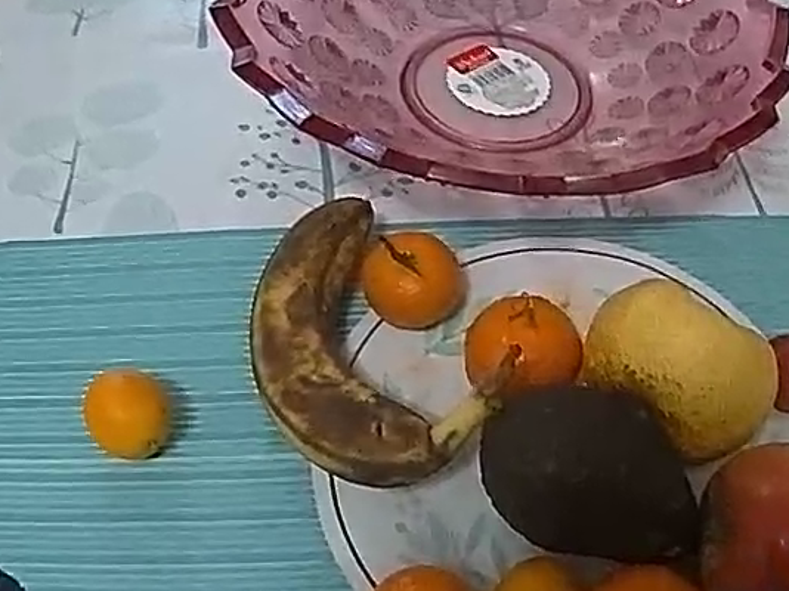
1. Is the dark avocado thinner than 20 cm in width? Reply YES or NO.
YES
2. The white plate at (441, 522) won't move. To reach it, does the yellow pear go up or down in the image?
Down
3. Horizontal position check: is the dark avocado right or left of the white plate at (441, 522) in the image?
Right
